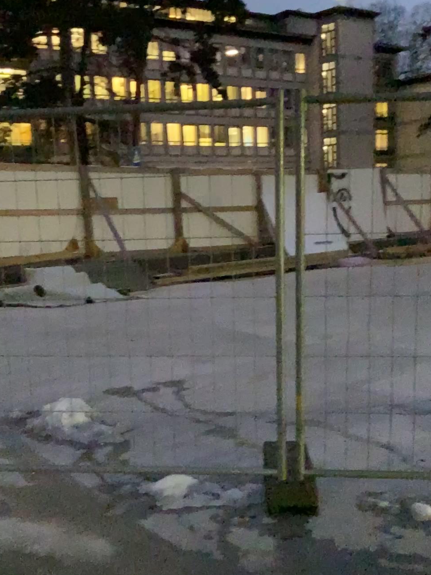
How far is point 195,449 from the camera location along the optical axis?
415cm

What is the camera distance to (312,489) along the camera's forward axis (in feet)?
11.6

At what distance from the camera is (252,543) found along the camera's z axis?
10.1 ft

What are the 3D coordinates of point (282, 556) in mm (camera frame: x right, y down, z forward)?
(287, 1142, 2953)

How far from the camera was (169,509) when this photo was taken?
3419mm

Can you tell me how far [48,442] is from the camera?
170 inches

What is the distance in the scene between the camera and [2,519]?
131 inches

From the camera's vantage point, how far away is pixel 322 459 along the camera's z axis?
4.06 meters

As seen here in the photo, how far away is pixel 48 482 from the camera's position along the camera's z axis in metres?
3.76

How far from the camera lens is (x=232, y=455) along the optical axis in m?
4.05
